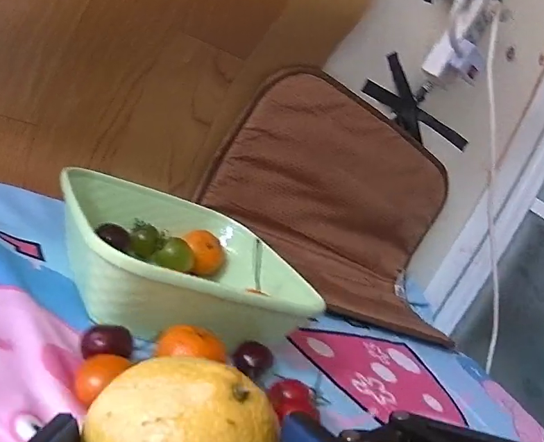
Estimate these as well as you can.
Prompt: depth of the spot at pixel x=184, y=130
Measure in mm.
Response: 559 millimeters

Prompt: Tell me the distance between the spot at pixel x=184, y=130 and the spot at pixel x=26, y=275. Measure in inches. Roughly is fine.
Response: 12 inches

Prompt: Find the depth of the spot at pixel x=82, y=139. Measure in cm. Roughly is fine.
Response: 51 centimeters

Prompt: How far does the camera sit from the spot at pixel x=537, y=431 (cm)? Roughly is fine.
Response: 54 centimeters

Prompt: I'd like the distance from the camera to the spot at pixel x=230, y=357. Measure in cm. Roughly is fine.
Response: 33 centimeters

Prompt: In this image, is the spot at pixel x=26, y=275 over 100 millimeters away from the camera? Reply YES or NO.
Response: YES

